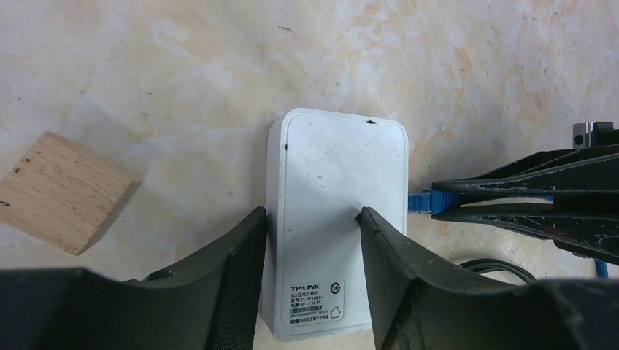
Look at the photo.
Please determine how far apart the white TP-LINK switch at (336, 168) and the surface at (372, 62) are. (Unit: centimetres) Leave out the unit.
7.6
Determine whether the white TP-LINK switch at (336, 168) is positioned at a distance of less than 20 centimeters from the camera. Reply YES or NO.
YES
Tell which is farther away: the wooden block at (62, 191) or the surface at (542, 126).
surface at (542, 126)
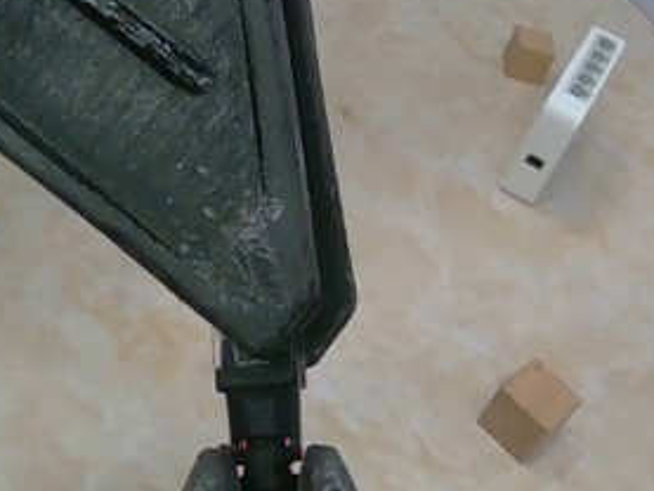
Please determine how far apart the black ribbed plug at (258, 421) and the surface at (171, 147) are. (Unit: centimetres) Leave out the unit.
3.8
Determine whether the surface at (237, 267) is positioned at a distance of less than 20 centimeters from the camera. Reply YES or NO.
YES
Tell which is farther away: the black ribbed plug at (258, 421) or the surface at (596, 416).
surface at (596, 416)
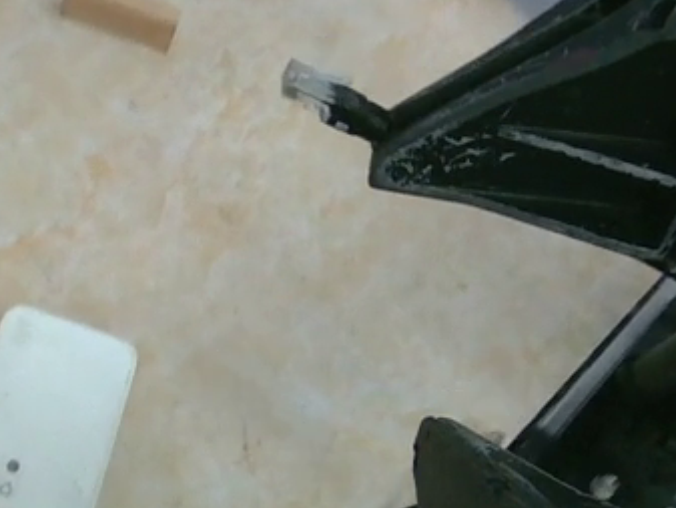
Please determine how far apart the switch at (37, 416) and the surface at (664, 37) are. (Unit: centimetres) Leave out the unit.
29.0
Determine whether the switch at (37, 416) is positioned at a distance of less than 70 centimeters from the camera. Reply YES or NO.
YES
Tell which is farther away: the surface at (269, 197) or the surface at (576, 243).
surface at (576, 243)
